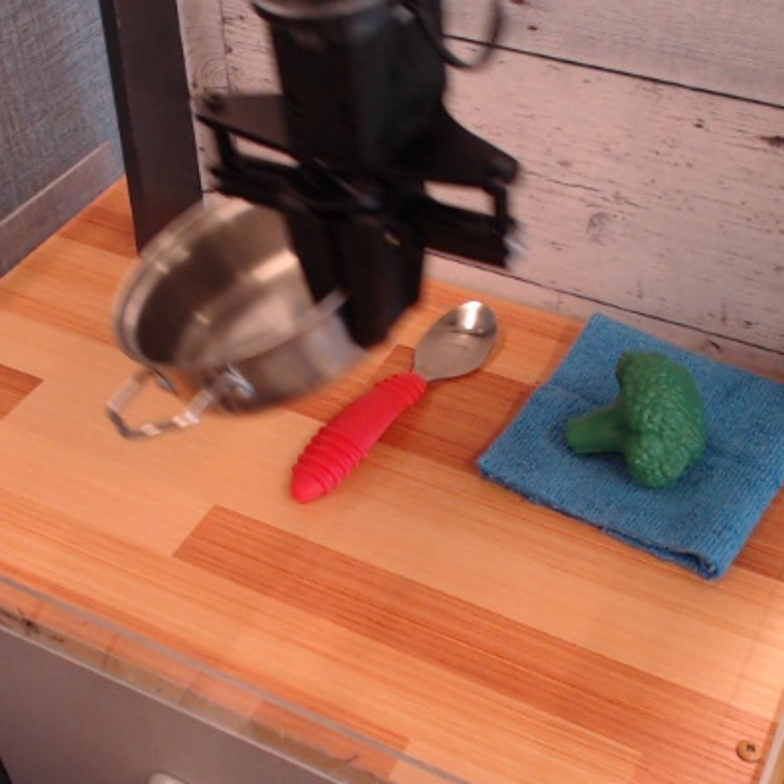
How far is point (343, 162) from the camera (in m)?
0.326
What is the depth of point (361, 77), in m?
0.307
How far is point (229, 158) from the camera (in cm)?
36.4
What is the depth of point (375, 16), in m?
0.294
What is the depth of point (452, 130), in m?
0.332
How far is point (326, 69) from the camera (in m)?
0.309
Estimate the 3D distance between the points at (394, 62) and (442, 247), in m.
0.052
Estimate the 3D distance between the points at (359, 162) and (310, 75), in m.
0.026
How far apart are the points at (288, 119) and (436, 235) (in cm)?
5.2
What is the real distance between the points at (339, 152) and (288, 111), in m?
0.018
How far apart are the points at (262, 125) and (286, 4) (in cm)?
5.3
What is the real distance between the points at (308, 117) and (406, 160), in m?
0.029
